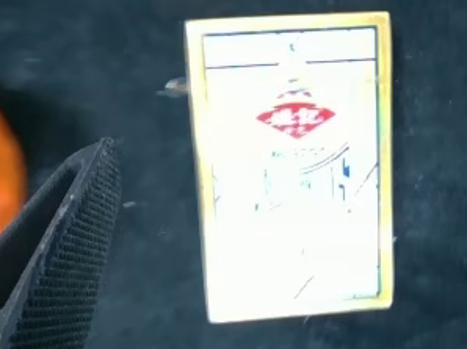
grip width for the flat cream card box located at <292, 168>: 6.1 centimeters.
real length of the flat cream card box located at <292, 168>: 9.7 centimeters.
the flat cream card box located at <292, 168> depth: 16.0 centimeters.
